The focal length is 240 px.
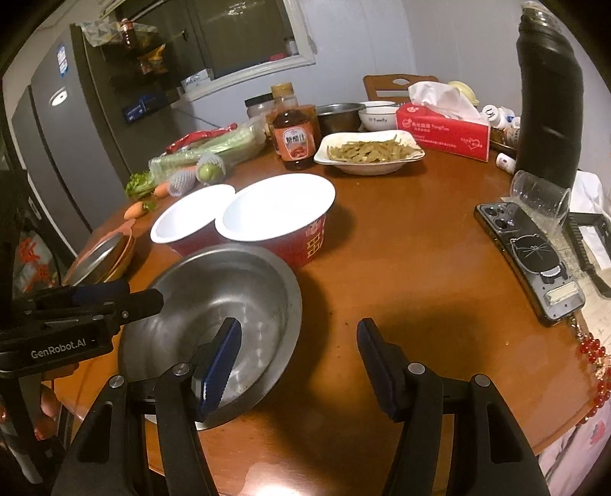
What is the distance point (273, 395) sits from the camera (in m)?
0.136

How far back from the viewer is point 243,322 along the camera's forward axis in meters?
0.181

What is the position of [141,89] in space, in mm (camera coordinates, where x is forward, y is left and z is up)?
(793, 866, 931)

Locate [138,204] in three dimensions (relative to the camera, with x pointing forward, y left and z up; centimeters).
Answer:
(41.1, 35.2, 12.2)

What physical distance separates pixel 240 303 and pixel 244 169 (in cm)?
34.3

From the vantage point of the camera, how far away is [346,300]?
0.582 ft

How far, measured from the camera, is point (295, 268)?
0.213 metres

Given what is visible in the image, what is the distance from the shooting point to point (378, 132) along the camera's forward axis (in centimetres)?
37.4

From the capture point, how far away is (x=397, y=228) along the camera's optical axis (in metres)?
0.222

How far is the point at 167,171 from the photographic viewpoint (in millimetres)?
467

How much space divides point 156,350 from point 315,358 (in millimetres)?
127

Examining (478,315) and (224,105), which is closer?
(478,315)

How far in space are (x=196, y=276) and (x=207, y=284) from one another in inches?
0.46

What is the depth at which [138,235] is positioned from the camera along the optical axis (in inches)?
14.34

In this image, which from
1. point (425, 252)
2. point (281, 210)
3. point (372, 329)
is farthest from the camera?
point (281, 210)

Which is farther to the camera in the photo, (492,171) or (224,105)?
(224,105)

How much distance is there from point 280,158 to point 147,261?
1.038 feet

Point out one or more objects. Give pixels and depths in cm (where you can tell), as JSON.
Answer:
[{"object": "phone", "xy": [530, 255]}, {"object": "round wooden table", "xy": [401, 267], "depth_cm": 18.7}, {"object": "pink dish", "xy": [102, 251]}, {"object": "large steel bowl", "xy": [228, 301], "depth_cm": 19.3}, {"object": "clear cup", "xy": [542, 194]}]
